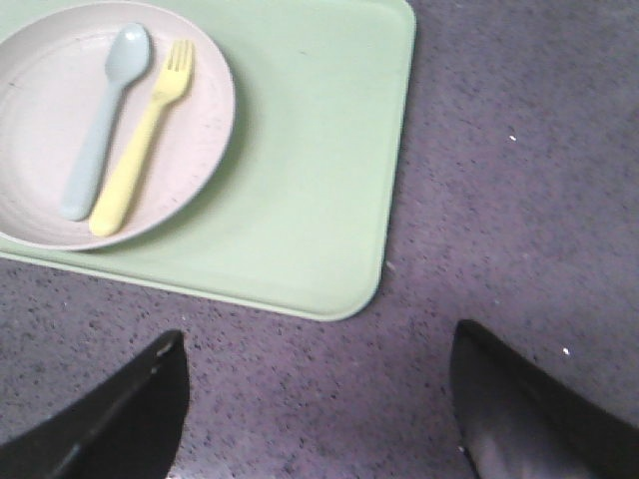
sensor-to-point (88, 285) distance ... 12.7 in
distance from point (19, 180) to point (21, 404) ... 5.9 in
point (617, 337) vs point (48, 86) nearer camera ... point (617, 337)
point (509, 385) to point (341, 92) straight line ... 12.6 in
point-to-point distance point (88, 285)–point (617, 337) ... 13.2 in
